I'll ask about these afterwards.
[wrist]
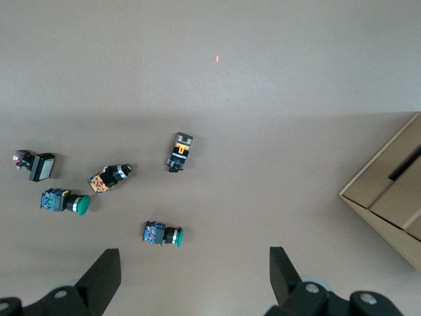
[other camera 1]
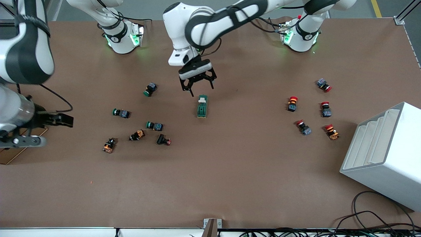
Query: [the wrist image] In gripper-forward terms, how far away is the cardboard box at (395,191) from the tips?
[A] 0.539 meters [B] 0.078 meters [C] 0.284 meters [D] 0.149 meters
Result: [C] 0.284 meters
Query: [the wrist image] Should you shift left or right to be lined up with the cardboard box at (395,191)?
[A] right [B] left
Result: [A] right
